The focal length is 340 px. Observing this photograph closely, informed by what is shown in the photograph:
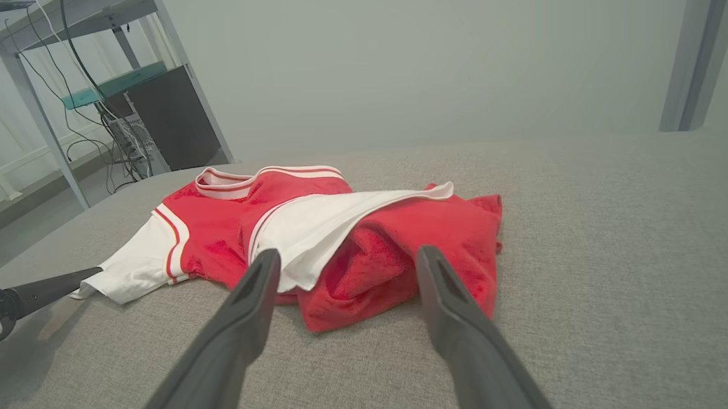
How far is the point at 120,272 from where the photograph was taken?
0.28 m

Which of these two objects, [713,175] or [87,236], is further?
[87,236]

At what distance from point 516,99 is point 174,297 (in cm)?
63.3

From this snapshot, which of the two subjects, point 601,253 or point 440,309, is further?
point 601,253

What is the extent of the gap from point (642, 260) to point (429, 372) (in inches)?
5.69

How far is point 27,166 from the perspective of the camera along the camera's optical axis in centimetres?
198.2

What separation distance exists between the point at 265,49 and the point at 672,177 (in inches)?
28.60

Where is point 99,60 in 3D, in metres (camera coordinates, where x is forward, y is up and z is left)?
(2.243, 0.986, 1.797)

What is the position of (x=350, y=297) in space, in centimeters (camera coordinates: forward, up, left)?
(19.3, -5.4, 0.8)

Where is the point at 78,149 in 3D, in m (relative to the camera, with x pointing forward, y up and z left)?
(2.207, 0.382, 1.945)

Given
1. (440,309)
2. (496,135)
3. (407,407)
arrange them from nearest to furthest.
(440,309) < (407,407) < (496,135)

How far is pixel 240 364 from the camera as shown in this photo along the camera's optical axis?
0.07 m

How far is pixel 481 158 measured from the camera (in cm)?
36.9

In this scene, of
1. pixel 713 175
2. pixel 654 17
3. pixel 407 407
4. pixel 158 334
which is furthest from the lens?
pixel 654 17

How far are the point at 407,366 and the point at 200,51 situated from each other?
2.849 feet

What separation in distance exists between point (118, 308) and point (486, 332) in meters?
0.32

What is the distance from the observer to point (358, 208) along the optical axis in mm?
195

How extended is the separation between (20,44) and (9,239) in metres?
1.10

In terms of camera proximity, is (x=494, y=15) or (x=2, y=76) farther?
(x=2, y=76)

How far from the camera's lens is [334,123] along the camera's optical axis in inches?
31.28

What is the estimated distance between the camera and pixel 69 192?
2.01 metres

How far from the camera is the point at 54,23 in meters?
0.96

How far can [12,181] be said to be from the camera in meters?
1.90
